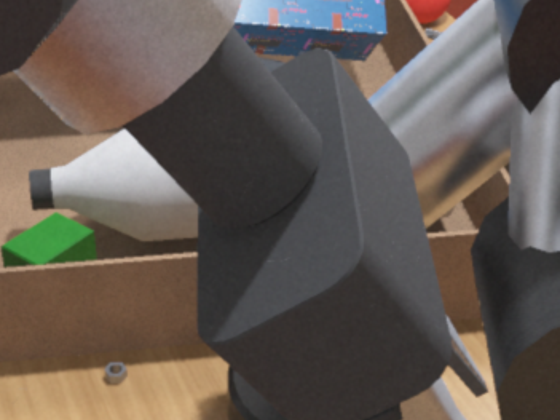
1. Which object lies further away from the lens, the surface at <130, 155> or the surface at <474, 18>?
The surface at <130, 155>.
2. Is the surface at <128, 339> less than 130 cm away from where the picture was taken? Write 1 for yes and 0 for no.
1
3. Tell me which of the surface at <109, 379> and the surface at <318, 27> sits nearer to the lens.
The surface at <109, 379>.
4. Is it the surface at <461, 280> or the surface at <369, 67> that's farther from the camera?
The surface at <369, 67>.
